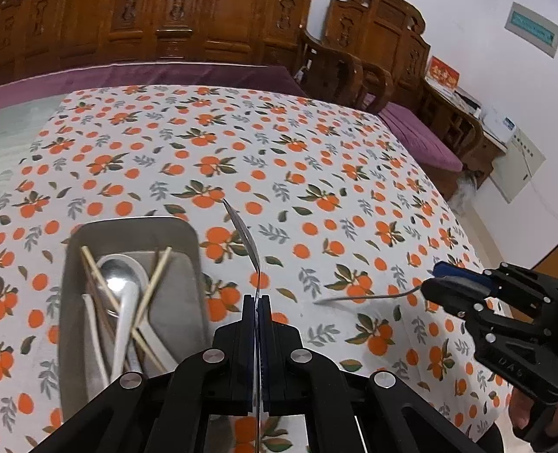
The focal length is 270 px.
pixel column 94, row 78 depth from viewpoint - 0.72 m
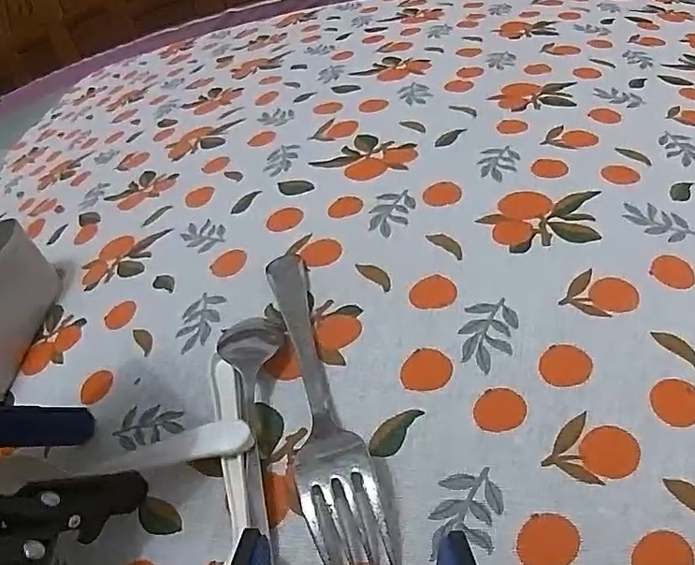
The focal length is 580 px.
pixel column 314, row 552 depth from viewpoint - 0.18 m
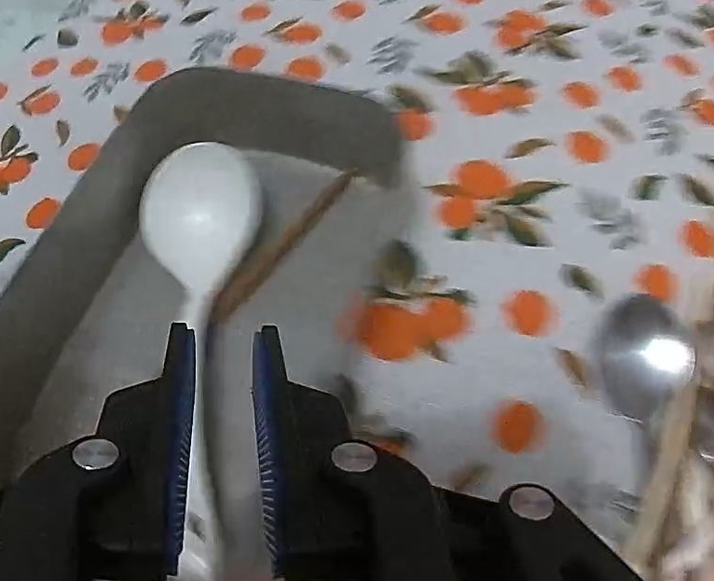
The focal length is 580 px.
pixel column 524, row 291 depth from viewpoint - 0.24 m
